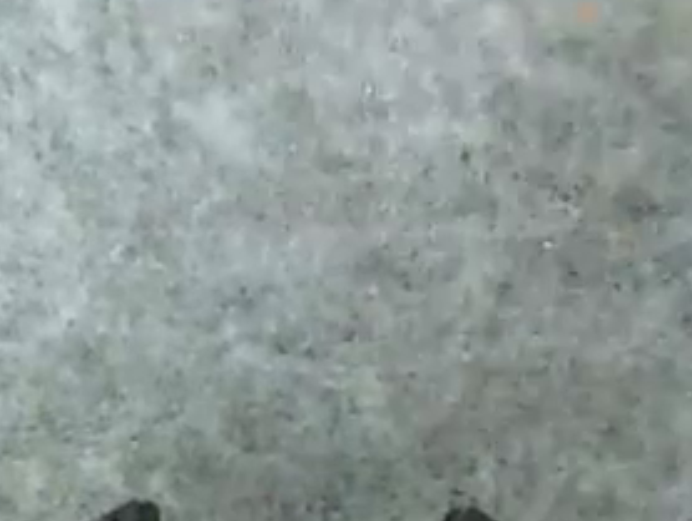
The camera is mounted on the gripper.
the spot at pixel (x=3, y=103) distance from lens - 14 cm
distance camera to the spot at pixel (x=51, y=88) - 14 cm
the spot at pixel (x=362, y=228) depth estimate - 14 cm
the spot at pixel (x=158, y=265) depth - 14 cm
